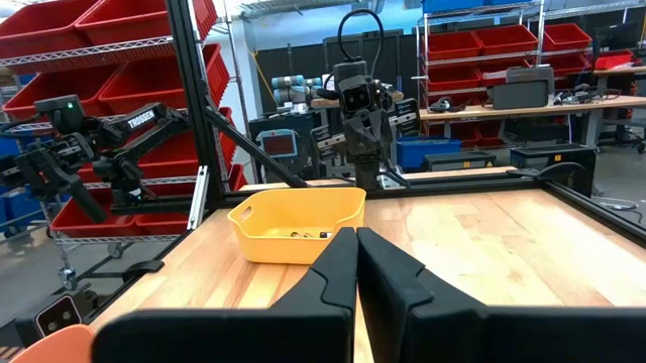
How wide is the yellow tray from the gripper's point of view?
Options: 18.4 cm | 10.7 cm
18.4 cm
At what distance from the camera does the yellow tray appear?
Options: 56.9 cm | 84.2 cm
56.9 cm
